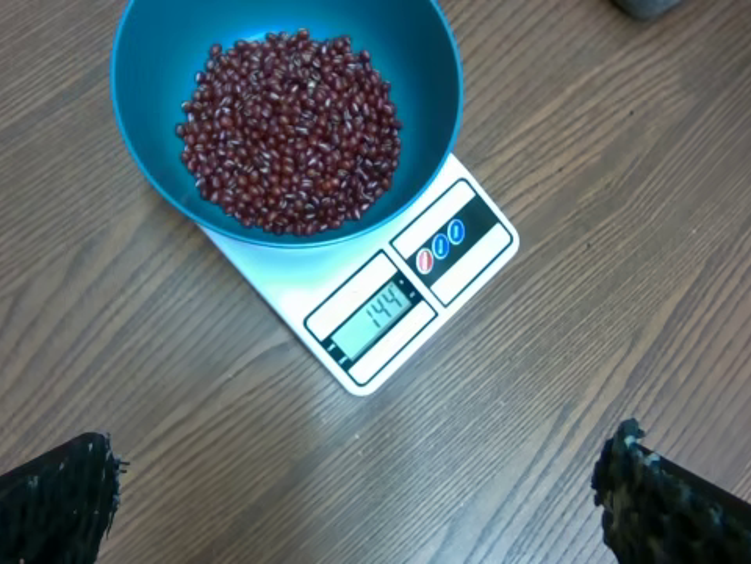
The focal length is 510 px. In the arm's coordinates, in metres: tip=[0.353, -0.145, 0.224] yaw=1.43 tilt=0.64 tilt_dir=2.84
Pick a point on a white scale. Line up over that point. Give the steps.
White scale: pixel (401, 339)
Spot straight below the gripper: (320, 399)
Gap right in the picture ≈ 0.049 m
Gap up in the picture ≈ 0.037 m
Picture right, in the arm's axes = (cos(yaw), sin(yaw)) = (cos(1.43), sin(1.43)) = (0.140, 0.990)
Picture up, in the arm's axes = (-sin(yaw), cos(yaw)) = (-0.990, 0.140)
Move = gap right · picture right + gap up · picture up = 0.049 · (0.140, 0.990) + 0.037 · (-0.990, 0.140) = (-0.030, 0.054) m
New position = tip + move = (0.353, -0.145) + (-0.030, 0.054) = (0.323, -0.091) m
Distance to move = √((-0.030)² + 0.054²) = 0.062 m
Lined up already (within 0.02 m)? 0.062 ≥ 0.02, so no
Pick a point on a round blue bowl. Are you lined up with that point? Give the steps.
Round blue bowl: pixel (160, 63)
Spot straight below the gripper: (320, 399)
Gap right in the picture ≈ -0.090 m
Gap up in the picture ≈ 0.175 m
Picture right, in the arm's axes = (cos(yaw), sin(yaw)) = (cos(1.43), sin(1.43)) = (0.140, 0.990)
Picture up, in the arm's axes = (-sin(yaw), cos(yaw)) = (-0.990, 0.140)
Move = gap right · picture right + gap up · picture up = -0.090 · (0.140, 0.990) + 0.175 · (-0.990, 0.140) = (-0.186, -0.065) m
New position = tip + move = (0.353, -0.145) + (-0.186, -0.065) = (0.167, -0.210) m
Distance to move = √((-0.186)² + (-0.065)²) = 0.197 m
Lined up (within 0.02 m)? 0.197 ≥ 0.02, so no
